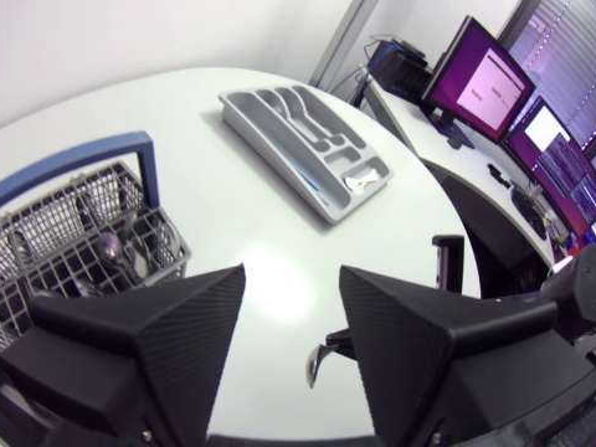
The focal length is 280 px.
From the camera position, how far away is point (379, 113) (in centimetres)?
121.9

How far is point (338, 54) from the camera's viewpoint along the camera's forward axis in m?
0.798

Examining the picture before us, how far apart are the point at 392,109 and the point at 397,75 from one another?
0.220 metres

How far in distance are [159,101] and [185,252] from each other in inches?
18.19

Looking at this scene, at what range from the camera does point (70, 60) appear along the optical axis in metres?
0.368

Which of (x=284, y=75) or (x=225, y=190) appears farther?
(x=284, y=75)

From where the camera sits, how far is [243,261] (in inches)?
15.68

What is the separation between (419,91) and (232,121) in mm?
1079

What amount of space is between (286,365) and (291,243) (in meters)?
0.193

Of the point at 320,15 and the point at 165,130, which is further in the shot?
the point at 320,15

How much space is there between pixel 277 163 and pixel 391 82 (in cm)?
95.7

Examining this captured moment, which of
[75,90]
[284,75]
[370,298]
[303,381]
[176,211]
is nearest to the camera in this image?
[370,298]

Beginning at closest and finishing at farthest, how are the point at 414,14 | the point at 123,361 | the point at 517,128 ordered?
the point at 123,361
the point at 517,128
the point at 414,14

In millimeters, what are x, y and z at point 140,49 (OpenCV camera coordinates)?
(-383, -417, 507)

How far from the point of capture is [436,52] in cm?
158.4

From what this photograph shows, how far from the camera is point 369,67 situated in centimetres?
123.5

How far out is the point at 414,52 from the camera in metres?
1.058

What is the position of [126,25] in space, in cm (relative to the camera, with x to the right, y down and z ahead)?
(-38.3, -43.1, 42.0)

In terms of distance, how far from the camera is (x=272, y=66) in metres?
0.969

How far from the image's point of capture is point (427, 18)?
56.69 inches

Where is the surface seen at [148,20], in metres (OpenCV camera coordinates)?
(-0.348, -0.463, 0.456)

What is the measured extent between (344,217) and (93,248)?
43.1cm
